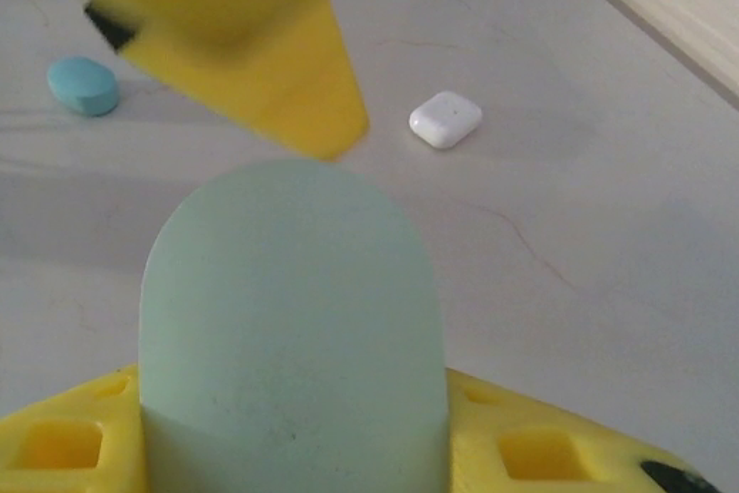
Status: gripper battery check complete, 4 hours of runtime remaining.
Question: Please report the distance between the lens and the item at pixel (291, 339). No need to be exact. Answer in a sentence.
Answer: It's about 3 in away.

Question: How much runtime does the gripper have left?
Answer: The gripper has 4 hours of runtime remaining.

Question: Quick check: the teal oval case at pixel (81, 86) wider than 5 in? Return a boolean.
Answer: false

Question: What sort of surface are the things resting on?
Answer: They are on a smooth, pale grey surface with faint, marble-like veins.

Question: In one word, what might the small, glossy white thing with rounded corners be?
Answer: Case

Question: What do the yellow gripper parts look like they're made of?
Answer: Yellow plastic

